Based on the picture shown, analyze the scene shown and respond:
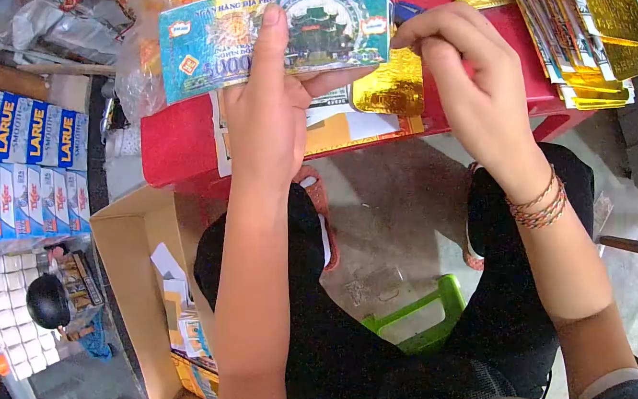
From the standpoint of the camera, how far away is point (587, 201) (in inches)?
9.38

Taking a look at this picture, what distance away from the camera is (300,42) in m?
0.167

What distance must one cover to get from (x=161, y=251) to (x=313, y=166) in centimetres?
61.4

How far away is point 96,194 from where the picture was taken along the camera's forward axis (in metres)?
0.915

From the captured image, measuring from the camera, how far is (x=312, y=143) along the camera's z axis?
272 mm

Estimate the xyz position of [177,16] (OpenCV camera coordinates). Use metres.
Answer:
(-0.092, -0.115, 0.145)

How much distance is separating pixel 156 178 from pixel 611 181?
1.103 meters

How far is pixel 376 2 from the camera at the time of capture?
0.147 meters

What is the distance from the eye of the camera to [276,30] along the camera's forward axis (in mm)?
152

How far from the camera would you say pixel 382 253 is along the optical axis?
740mm

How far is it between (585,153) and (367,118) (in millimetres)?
796

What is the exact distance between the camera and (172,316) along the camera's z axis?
869 millimetres

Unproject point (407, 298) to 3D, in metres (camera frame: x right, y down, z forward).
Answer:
(0.228, 0.258, 0.717)

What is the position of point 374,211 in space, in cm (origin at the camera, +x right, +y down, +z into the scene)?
(14.1, 3.1, 74.0)

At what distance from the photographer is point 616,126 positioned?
1.697 feet
